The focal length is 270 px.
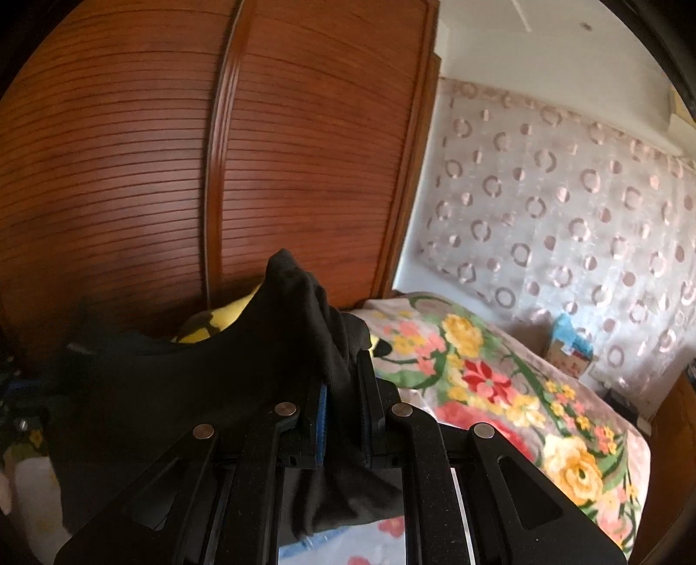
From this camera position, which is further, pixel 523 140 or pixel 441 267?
pixel 441 267

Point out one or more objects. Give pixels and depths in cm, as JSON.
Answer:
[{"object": "wooden wardrobe", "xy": [174, 174], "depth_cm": 48.6}, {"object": "bed", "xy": [500, 383], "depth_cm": 77.5}]

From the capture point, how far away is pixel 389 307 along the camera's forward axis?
40.64 inches

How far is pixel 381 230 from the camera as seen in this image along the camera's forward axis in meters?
1.014

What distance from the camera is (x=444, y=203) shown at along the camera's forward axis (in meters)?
1.748

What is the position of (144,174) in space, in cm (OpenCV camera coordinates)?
(-43.3, -25.3, 43.5)

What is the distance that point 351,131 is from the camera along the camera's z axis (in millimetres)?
711

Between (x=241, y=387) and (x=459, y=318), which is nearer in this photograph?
(x=241, y=387)

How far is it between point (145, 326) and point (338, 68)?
891mm

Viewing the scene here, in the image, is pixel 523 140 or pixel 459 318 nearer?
pixel 459 318

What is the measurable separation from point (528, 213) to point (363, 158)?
3.952ft

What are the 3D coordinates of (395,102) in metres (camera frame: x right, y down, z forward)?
(0.190, -0.645, 0.754)

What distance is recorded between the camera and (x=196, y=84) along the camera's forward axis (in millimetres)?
405

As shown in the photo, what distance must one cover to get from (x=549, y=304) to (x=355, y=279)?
1.293 m

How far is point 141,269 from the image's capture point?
52.0 centimetres

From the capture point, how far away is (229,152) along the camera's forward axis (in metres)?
0.523

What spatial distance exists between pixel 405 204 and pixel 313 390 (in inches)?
40.95

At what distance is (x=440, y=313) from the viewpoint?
1.062 meters
